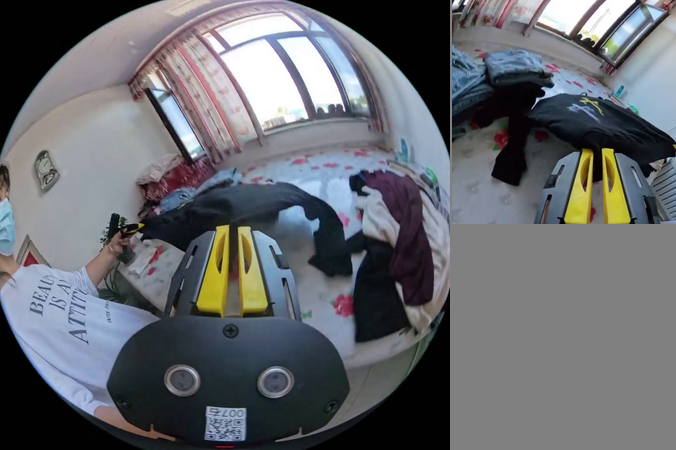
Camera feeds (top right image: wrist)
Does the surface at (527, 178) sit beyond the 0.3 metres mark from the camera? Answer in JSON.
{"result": true}
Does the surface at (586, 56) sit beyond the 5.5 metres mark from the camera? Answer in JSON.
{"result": false}
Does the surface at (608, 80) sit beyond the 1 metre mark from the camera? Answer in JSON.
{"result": true}
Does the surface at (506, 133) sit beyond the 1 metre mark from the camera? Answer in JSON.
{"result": false}
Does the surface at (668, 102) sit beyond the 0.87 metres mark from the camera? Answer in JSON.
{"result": true}
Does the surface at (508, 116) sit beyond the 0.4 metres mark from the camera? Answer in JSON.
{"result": true}
